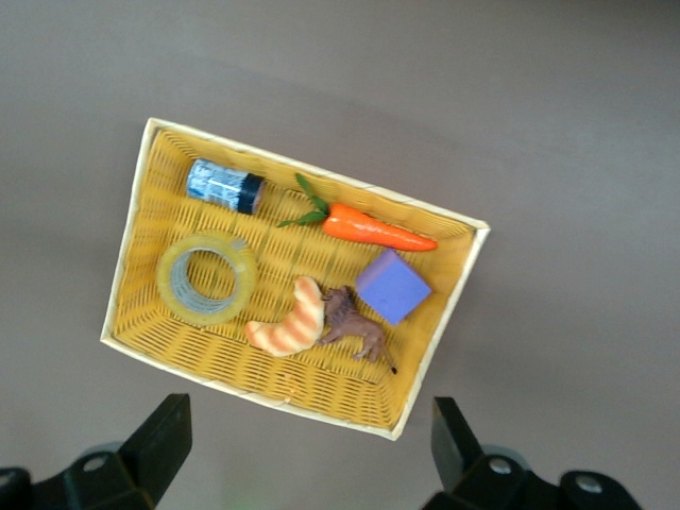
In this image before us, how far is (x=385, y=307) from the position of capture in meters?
0.482

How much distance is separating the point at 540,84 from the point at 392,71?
0.178 metres

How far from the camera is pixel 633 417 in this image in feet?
1.876

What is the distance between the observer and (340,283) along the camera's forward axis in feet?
1.770

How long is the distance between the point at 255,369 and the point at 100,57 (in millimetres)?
429

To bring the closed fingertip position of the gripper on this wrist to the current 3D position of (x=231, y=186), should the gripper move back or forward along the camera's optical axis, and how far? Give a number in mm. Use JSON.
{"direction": "forward", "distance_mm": 302}

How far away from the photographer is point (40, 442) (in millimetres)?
593

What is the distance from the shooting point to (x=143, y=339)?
52.7cm

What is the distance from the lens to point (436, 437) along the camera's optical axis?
14.0 cm

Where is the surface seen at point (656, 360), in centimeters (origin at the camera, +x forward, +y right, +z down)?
(55.6, 42.8, 14.2)

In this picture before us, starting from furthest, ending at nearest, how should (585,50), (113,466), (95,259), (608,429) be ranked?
(608,429) → (95,259) → (585,50) → (113,466)

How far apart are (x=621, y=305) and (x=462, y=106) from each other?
33.6 centimetres

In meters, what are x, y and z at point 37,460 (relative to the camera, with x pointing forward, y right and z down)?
(0.599, -0.447, 0.300)

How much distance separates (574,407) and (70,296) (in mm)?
709

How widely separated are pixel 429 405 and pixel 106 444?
18.29 inches

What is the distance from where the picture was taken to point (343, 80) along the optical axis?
492mm

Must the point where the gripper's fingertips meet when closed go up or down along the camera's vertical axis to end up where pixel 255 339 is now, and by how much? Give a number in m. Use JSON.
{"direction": "down", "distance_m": 0.048}

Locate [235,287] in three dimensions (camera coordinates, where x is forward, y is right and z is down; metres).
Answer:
(0.544, -0.142, 0.041)

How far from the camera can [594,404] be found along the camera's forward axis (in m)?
0.569

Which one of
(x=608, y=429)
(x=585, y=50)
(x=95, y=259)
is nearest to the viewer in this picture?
(x=585, y=50)

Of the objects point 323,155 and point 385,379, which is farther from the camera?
point 385,379

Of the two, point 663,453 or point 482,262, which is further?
point 663,453

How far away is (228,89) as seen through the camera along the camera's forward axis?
49.5cm

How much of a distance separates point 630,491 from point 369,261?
1.682 ft

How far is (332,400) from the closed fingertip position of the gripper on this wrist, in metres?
0.387

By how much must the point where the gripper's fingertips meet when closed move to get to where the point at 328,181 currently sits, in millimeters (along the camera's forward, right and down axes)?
(291, -4, -143)
